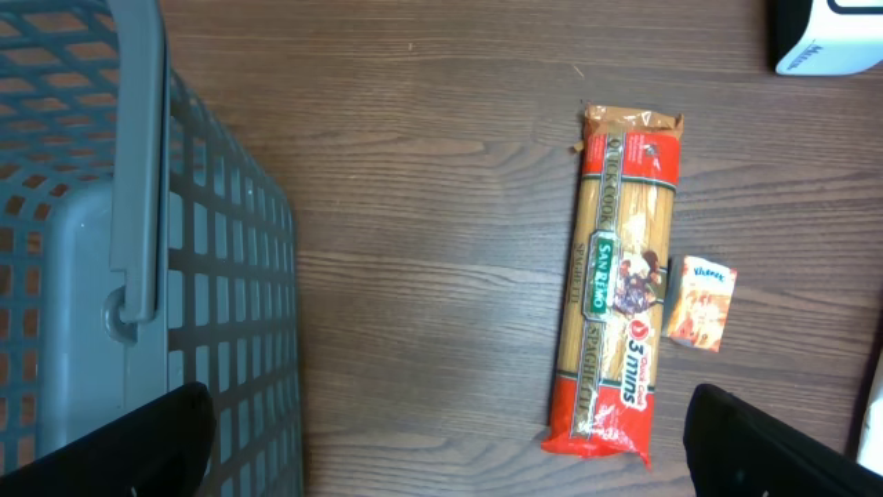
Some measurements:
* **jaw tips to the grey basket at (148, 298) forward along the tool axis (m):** 0.07
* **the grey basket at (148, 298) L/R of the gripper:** left
